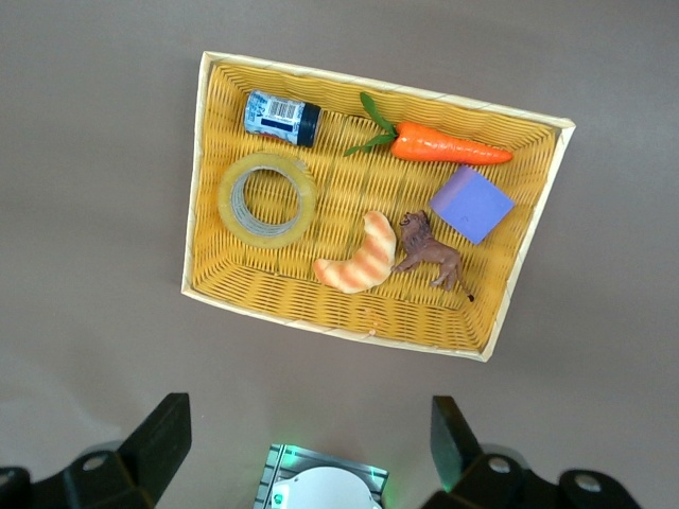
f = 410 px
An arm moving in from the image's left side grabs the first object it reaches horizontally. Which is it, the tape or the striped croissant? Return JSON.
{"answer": "the tape"}
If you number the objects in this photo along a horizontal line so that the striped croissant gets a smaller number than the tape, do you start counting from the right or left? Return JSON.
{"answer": "right"}
